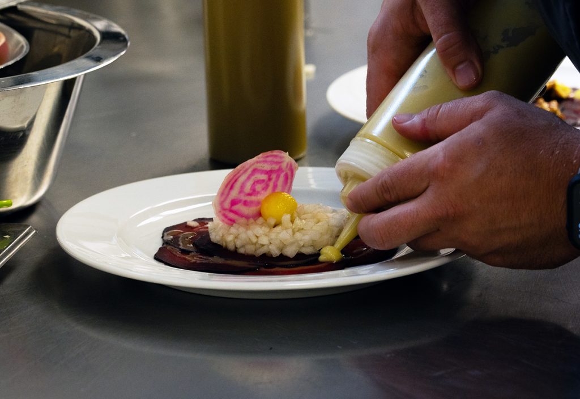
The range from the camera to the candy cane beet slice near (254, 185) is 78.0 cm.
The z-distance from the camera to the yellow sphere near (278, 206) is 76.9 cm.
The depth of pixel (283, 29) exceeds that of pixel (544, 319) by 23.0 cm.
Measured from the camera, pixel (450, 272) is 76.0 cm away.
